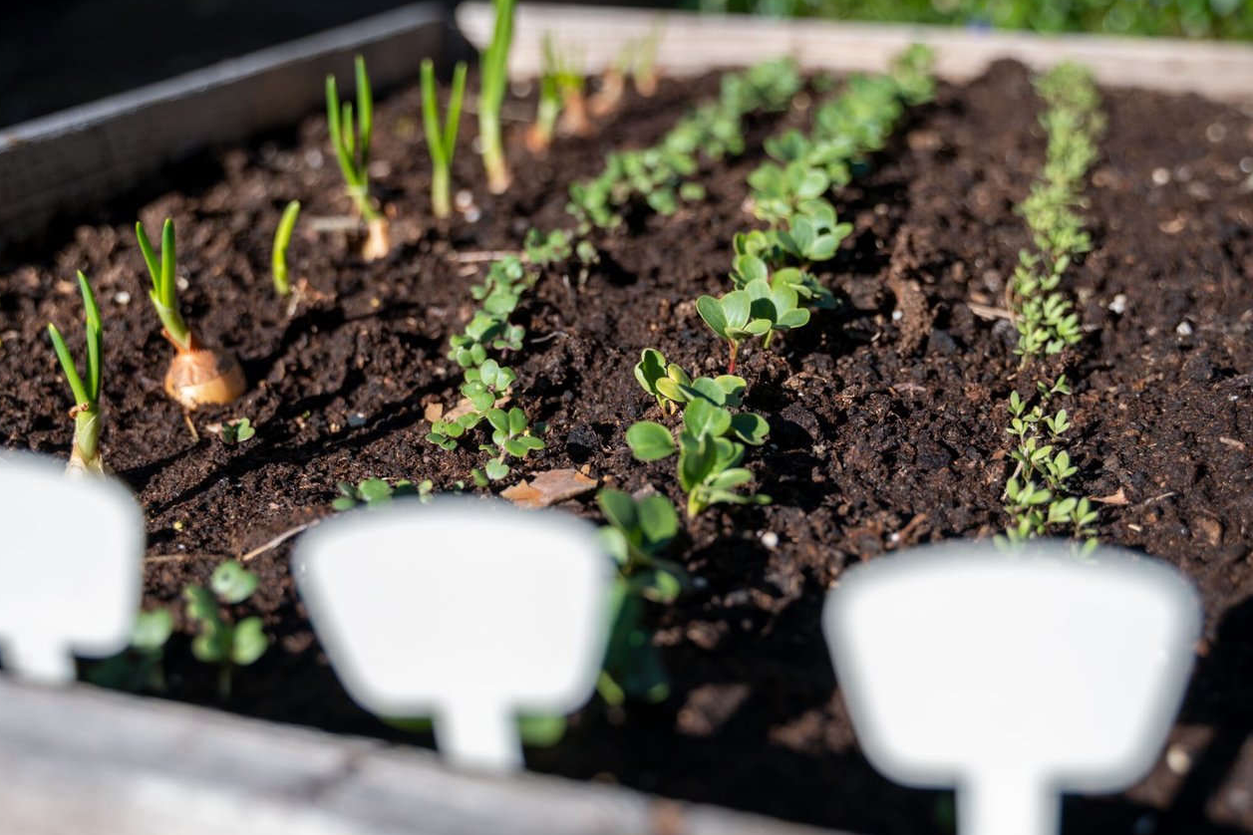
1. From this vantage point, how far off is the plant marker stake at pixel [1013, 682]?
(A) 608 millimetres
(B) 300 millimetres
(B)
